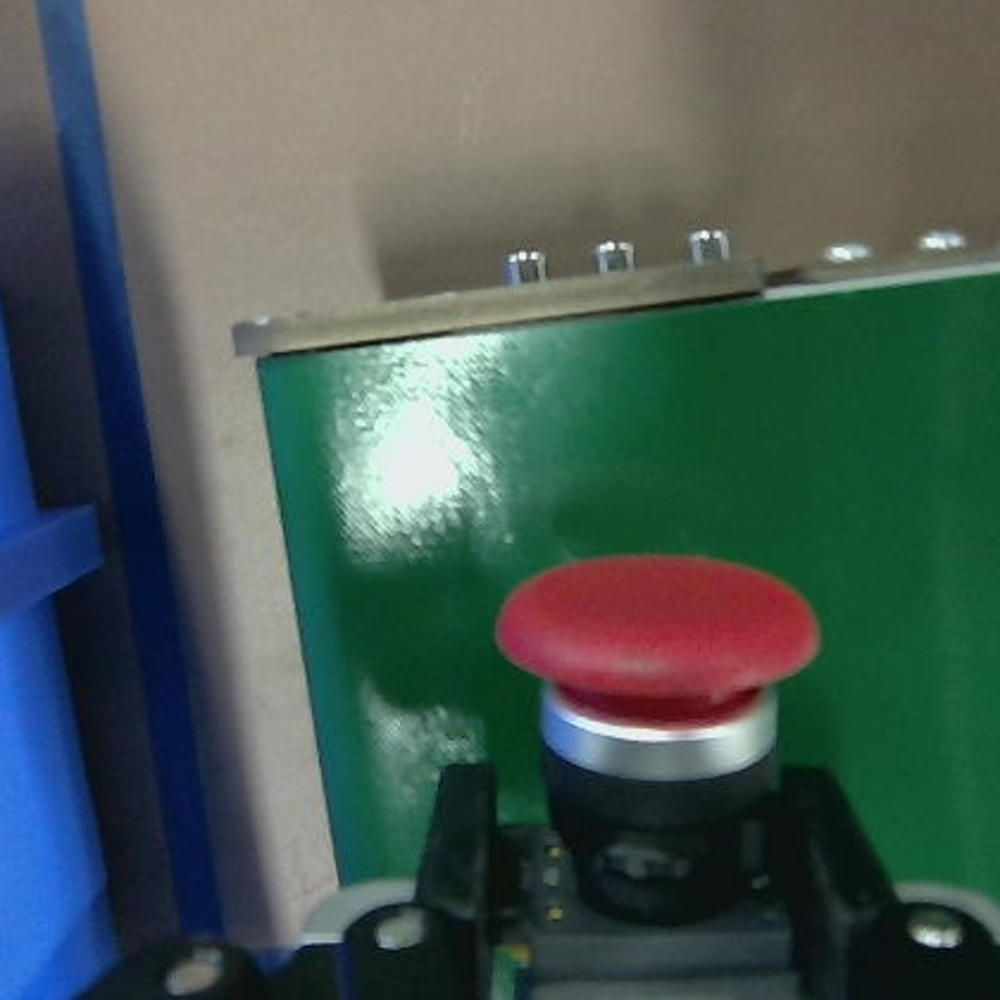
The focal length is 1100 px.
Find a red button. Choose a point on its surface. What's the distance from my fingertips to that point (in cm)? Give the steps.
Where the fingertips would meet: pixel (653, 829), depth ≈ 16.0 cm
Red button: pixel (670, 636), depth ≈ 12.5 cm
Forward = object depth - fingertip depth = 12.5 - 16.0 = -3.5 cm
Right of the fingertips ≈ -0.1 cm
Down from the fingertips ≈ -3.4 cm
Distance = sqrt(forward^2 + right^2 + down^2) = sqrt((-3.5)^2 + (-0.1)^2 + (-3.4)^2) = 4.9 cm
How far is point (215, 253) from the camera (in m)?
0.23
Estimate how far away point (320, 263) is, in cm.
23.2
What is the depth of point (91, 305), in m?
0.23
